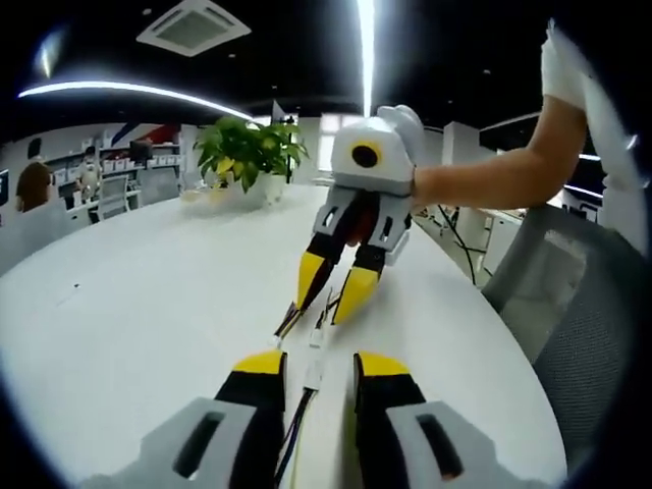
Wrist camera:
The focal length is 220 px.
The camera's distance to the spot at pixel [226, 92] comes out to 3.468m.
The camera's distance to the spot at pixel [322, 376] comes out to 0.136m.
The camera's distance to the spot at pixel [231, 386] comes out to 0.064m.
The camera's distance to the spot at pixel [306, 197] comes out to 1.002m.
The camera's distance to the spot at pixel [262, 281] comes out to 0.257m.
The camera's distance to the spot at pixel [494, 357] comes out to 0.139m.
